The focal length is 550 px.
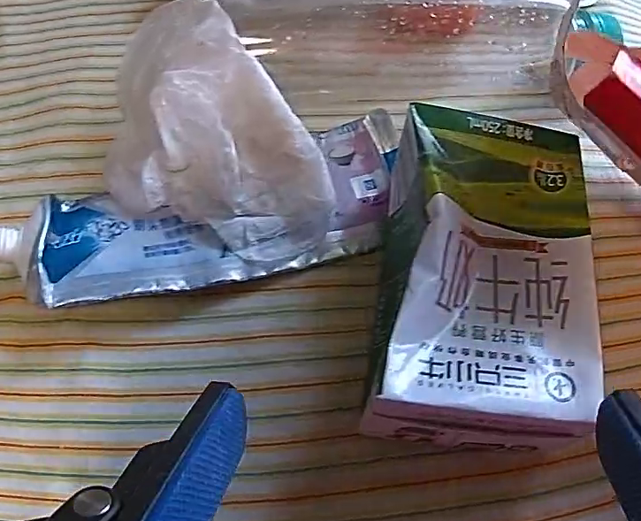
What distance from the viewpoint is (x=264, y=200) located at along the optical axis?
0.664ft

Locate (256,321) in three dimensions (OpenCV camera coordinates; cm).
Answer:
(-2.3, 2.1, 19.1)

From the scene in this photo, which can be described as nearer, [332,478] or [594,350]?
[594,350]

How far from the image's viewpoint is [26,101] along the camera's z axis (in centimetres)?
23.3

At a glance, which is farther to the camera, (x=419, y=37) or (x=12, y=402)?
(x=419, y=37)

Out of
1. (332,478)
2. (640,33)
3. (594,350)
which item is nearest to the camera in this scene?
(594,350)

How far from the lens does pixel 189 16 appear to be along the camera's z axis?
0.645 feet

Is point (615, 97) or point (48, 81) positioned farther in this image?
point (48, 81)

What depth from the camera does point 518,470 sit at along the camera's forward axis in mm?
161

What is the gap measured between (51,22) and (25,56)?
0.090 ft

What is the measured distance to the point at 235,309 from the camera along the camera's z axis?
19.4 centimetres

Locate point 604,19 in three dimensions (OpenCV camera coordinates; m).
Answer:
(0.132, -0.117, 0.216)

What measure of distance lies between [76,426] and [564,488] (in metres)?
0.17

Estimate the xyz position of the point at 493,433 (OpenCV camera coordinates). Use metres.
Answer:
(0.047, 0.049, 0.142)

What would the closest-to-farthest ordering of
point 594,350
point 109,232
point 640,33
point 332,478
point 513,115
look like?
point 594,350 < point 332,478 < point 109,232 < point 513,115 < point 640,33

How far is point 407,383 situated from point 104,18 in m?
0.25

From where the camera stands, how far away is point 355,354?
0.605 feet

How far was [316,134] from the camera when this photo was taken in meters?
0.23

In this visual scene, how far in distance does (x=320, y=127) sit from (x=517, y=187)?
100 mm

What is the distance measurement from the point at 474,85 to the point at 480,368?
16.2 cm

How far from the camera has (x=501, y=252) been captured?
0.15 meters

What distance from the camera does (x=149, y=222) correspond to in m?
0.20

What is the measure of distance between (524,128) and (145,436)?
0.546 ft
